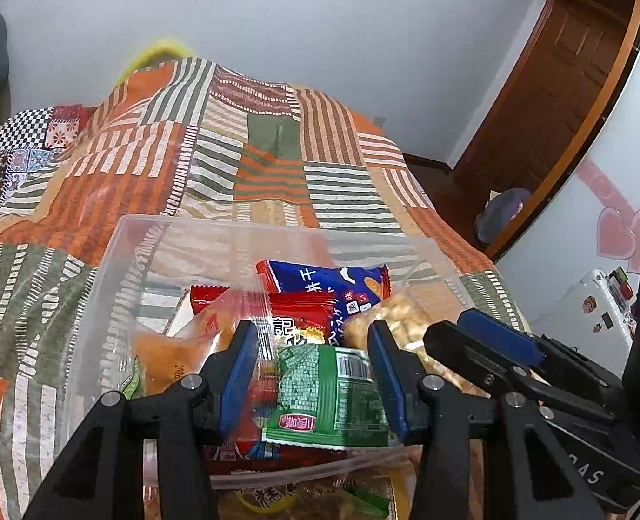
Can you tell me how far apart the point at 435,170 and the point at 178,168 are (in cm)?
219.4

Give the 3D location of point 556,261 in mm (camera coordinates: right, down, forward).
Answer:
(1021, 13, 917)

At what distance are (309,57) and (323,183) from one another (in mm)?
1134

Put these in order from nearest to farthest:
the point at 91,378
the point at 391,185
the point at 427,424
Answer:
1. the point at 427,424
2. the point at 91,378
3. the point at 391,185

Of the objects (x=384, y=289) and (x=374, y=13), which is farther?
(x=374, y=13)

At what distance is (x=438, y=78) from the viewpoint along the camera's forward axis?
1.452 m

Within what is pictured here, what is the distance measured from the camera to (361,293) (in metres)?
0.194

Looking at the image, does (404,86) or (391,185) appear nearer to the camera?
(391,185)

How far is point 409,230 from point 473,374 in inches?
13.01

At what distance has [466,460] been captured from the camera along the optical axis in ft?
0.154

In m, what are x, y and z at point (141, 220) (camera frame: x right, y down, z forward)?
(-0.119, -0.026, 0.163)

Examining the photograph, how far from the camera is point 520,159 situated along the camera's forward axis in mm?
1507

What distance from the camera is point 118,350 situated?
0.157 m

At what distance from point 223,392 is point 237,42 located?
1.423 metres

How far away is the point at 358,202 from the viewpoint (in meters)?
0.446

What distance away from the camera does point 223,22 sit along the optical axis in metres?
0.880

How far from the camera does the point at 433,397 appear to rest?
70 mm

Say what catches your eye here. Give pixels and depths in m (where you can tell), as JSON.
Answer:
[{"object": "red pack", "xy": [301, 313], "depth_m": 0.172}, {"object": "wooden door", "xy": [543, 71]}, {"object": "green snack pack", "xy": [333, 396], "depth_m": 0.118}, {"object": "blue pack", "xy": [329, 280], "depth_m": 0.197}, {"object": "clear plastic bin", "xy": [129, 252]}]
